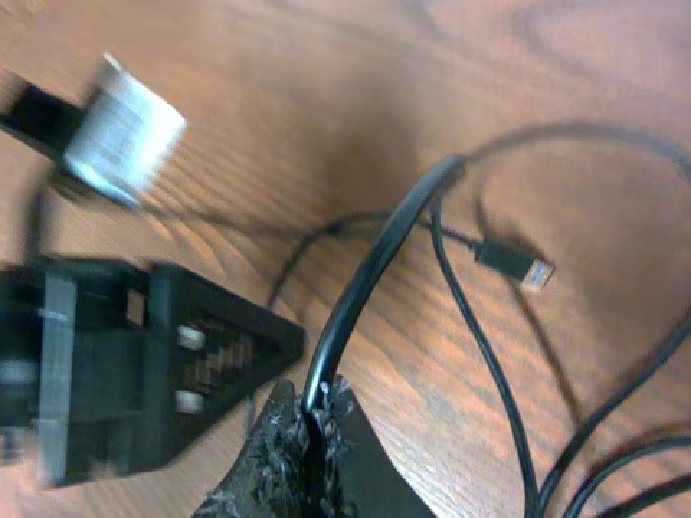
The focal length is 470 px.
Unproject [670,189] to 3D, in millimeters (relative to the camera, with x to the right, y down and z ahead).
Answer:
(167, -36, 258)

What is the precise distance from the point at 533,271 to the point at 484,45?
0.163m

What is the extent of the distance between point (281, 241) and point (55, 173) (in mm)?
182

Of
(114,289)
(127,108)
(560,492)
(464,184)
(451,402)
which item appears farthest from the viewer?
(464,184)

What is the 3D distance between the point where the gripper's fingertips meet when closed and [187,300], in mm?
68

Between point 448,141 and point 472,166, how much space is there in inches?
0.97

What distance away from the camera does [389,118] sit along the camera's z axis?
32.9 centimetres

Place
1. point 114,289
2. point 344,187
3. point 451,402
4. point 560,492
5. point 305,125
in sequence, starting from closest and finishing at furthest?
point 114,289, point 560,492, point 451,402, point 344,187, point 305,125

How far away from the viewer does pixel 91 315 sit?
0.124 metres

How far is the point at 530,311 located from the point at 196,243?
23.2 cm

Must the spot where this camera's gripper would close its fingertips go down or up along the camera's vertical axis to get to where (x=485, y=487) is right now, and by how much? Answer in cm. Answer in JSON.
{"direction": "down", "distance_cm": 7.7}

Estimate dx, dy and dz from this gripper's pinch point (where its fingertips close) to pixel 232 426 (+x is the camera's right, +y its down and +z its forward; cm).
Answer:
(-6.1, 7.1, 19.2)

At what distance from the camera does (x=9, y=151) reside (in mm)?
480

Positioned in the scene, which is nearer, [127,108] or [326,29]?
[127,108]

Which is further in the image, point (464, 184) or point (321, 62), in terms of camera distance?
point (321, 62)

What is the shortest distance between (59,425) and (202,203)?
25.8 centimetres

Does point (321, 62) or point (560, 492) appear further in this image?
point (321, 62)

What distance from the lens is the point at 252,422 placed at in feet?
0.930

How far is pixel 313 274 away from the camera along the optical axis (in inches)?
12.06

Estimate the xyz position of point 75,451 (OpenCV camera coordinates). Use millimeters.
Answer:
(-74, 53, 121)

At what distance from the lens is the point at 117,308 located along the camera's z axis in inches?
5.14

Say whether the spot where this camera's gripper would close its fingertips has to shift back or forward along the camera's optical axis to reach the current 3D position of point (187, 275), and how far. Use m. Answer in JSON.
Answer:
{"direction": "forward", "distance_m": 0.052}

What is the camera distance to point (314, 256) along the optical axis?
31.1cm

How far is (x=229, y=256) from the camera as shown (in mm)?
333

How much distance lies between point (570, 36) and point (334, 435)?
31.5cm

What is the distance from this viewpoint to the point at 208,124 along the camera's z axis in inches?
15.26

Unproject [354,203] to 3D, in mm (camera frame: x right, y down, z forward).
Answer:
(5, -37, 315)
